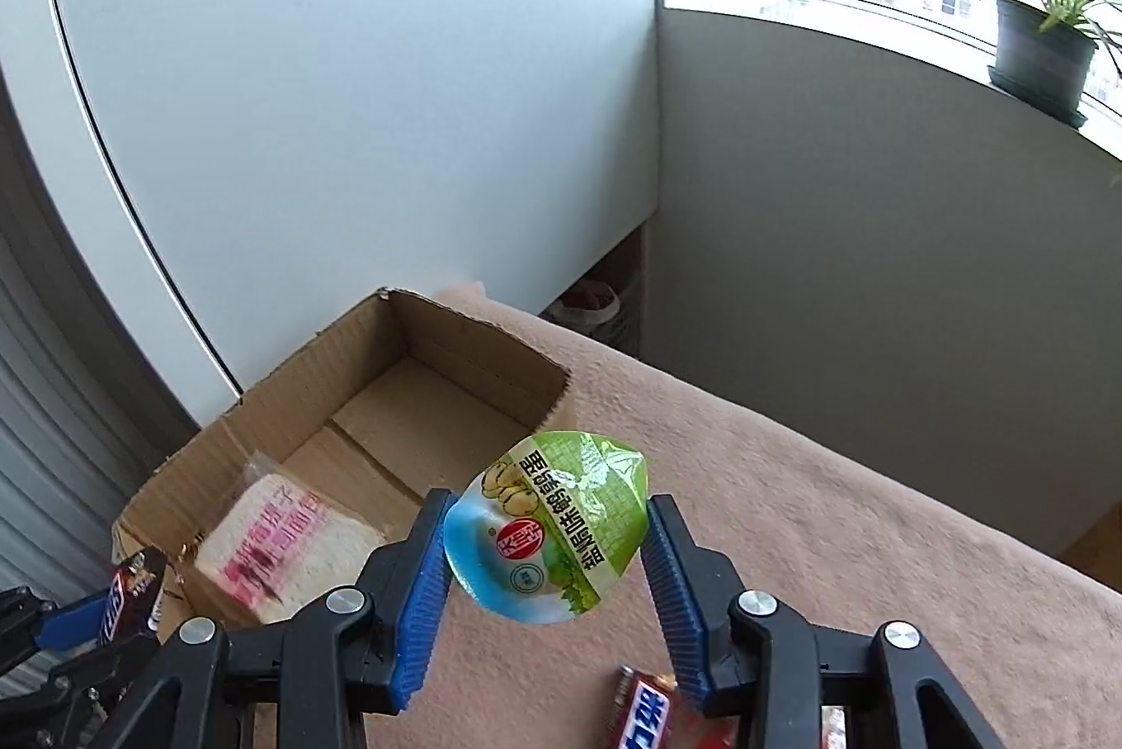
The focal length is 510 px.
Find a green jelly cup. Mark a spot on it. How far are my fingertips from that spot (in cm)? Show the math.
Where the fingertips would meet: at (549, 516), depth ≈ 12.9 cm
Green jelly cup: at (547, 523), depth ≈ 10.3 cm
Ahead = object depth − fingertip depth = 10.3 − 12.9 = -2.6 cm
Right of the fingertips ≈ -0.1 cm
Down from the fingertips ≈ -0.6 cm
Distance = √(ahead² + right² + down²) = √((-2.6)² + (-0.1)² + (-0.6)²) = 2.7 cm
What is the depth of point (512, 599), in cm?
10.0
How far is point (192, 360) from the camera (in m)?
0.271
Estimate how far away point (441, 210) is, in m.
0.412
